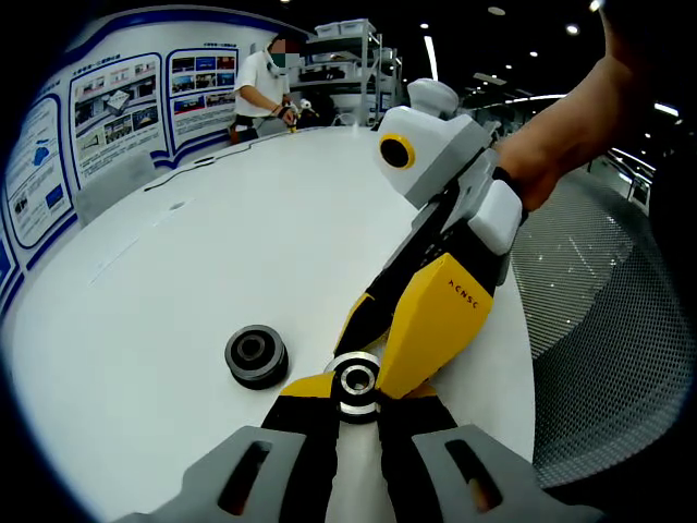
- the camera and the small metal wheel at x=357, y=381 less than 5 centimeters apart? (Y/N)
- N
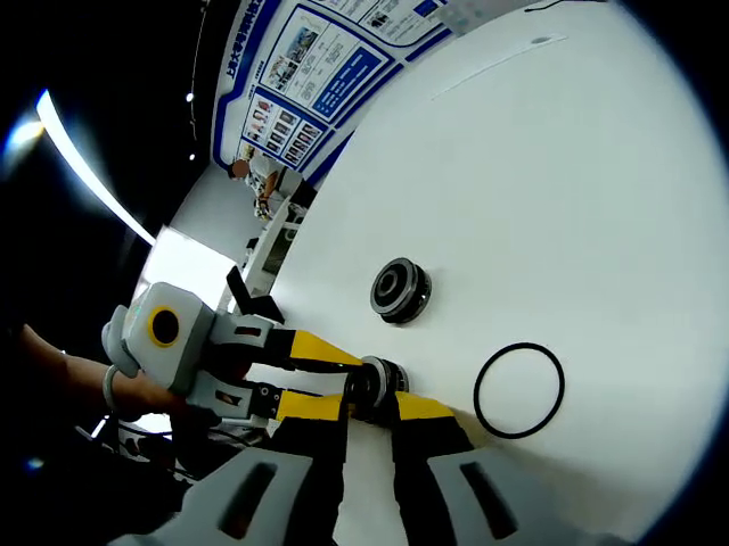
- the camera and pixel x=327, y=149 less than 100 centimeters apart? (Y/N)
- N
